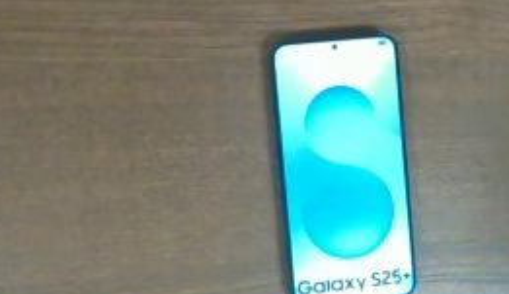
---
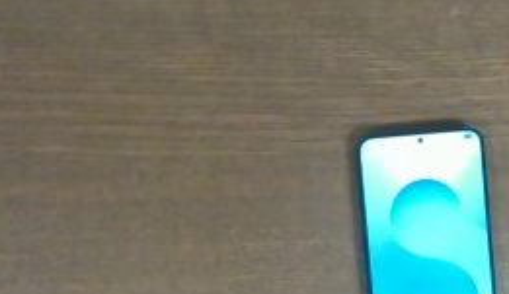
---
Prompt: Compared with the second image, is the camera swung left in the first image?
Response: no

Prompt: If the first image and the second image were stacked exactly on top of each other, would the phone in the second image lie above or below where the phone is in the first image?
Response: below

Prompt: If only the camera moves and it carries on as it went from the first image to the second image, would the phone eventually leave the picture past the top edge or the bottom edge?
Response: the bottom edge

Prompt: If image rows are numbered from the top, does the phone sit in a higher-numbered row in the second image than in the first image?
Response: yes

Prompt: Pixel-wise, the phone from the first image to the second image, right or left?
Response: right

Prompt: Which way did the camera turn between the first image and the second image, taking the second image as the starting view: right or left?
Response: right

